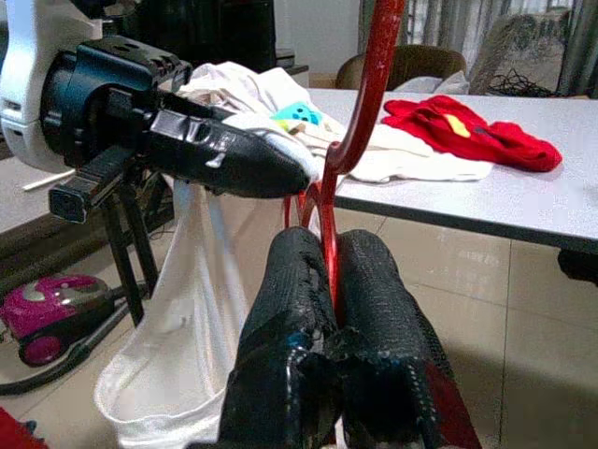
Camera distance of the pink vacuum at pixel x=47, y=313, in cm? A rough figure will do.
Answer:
~106 centimeters
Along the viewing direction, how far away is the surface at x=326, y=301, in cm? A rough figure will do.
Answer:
~7 centimeters
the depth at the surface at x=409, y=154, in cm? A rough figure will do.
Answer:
~51 centimeters
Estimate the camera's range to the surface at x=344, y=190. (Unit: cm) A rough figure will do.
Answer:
~45 centimeters
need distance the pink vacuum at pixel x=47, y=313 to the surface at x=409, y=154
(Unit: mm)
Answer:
~1072 millimeters
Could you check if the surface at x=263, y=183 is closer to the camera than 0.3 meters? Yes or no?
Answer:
Yes
